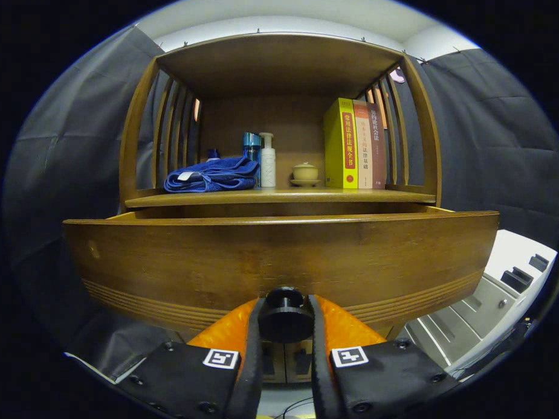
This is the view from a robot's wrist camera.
The drawer knob @ (285, 318) is how far from the camera?
Options: 154 mm | 100 mm
Answer:
100 mm
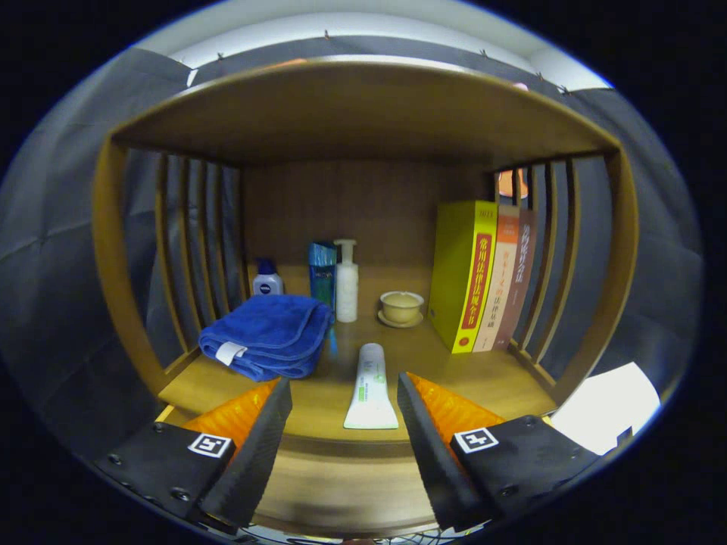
The white pump bottle @ (347, 284) is how far from the camera?
Options: 255 mm | 503 mm
Answer:
503 mm
